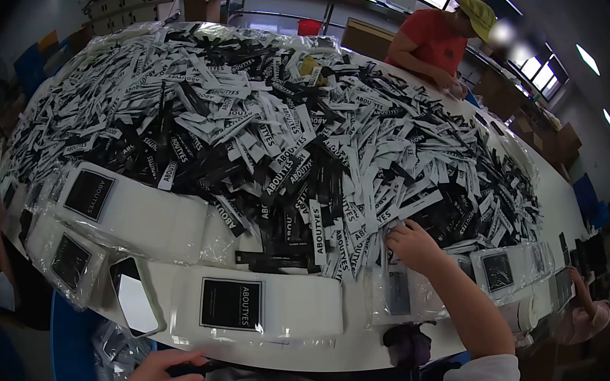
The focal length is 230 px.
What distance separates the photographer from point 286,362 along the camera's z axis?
304 mm

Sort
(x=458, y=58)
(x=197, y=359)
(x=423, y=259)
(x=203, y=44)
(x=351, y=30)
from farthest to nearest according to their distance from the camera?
(x=351, y=30)
(x=458, y=58)
(x=203, y=44)
(x=423, y=259)
(x=197, y=359)

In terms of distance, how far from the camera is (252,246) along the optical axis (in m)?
0.407

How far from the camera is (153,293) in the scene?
1.069 ft

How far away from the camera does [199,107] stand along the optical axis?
17.52 inches

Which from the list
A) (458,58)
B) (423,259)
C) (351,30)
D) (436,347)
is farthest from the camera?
(351,30)

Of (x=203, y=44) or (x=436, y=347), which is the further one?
(x=203, y=44)

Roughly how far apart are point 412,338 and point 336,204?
31.2 centimetres

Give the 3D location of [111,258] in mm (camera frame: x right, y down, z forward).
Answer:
(-380, 128, 315)

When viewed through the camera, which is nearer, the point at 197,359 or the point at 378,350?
the point at 197,359

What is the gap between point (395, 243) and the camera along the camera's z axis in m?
0.389

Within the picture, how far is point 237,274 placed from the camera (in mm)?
352

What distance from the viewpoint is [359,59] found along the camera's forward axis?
32.17 inches

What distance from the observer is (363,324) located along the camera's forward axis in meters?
0.372

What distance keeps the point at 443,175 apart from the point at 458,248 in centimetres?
16.9

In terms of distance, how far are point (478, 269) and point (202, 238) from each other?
21.99 inches

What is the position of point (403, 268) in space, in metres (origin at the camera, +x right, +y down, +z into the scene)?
(0.196, 0.154, 0.409)

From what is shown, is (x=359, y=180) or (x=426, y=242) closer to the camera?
(x=426, y=242)

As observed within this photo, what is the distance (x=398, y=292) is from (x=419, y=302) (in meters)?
0.049

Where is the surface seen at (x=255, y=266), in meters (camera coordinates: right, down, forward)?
(-0.086, 0.131, 0.377)

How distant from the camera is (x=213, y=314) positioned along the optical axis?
0.312 metres

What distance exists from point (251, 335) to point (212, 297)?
0.090 meters

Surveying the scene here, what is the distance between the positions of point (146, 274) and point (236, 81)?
48.5 centimetres
